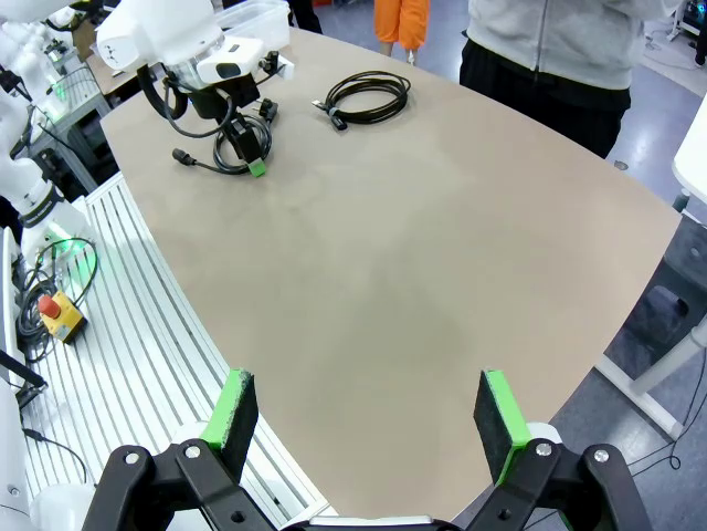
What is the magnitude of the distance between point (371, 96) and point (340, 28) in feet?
9.821

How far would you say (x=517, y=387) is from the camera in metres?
0.370

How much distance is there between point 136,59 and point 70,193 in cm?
224.6

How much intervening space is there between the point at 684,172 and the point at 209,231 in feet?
2.571

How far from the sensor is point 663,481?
0.898m

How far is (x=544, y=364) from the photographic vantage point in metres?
0.377

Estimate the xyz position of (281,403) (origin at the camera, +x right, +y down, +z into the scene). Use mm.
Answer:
(-78, 135, 400)

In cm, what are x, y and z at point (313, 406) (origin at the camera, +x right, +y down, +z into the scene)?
(-4.4, 13.6, 39.4)

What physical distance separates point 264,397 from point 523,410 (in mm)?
267

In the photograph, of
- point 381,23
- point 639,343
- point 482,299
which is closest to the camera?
point 482,299

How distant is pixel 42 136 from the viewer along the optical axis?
1.420m

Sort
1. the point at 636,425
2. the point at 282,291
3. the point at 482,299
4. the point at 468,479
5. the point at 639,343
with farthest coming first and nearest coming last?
the point at 639,343, the point at 636,425, the point at 282,291, the point at 482,299, the point at 468,479

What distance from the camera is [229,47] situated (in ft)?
1.455

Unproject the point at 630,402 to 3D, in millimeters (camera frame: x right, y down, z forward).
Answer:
(927, 432, 1076)

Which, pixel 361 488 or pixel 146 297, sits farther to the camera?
pixel 146 297

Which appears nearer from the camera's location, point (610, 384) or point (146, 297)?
point (146, 297)

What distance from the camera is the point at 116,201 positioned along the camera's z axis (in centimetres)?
91.0

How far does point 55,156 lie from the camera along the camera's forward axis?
82.70 inches

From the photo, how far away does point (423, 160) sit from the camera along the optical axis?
57.0cm

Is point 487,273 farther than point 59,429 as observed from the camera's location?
No

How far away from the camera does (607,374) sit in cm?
111.4

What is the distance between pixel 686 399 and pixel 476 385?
1272mm

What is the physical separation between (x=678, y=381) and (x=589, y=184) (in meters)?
1.114
